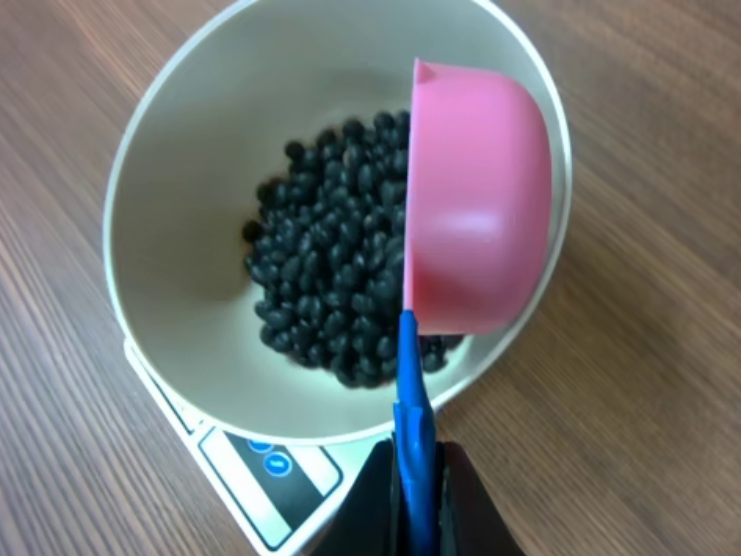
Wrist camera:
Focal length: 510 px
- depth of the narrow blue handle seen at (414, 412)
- 0.080 m
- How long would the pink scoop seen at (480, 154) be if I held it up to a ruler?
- 0.070 m
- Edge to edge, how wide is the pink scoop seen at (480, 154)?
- 0.036 m
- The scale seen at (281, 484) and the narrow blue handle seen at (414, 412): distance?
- 0.187 m
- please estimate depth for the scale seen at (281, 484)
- 0.238 m
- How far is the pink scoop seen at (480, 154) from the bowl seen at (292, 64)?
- 0.130 m
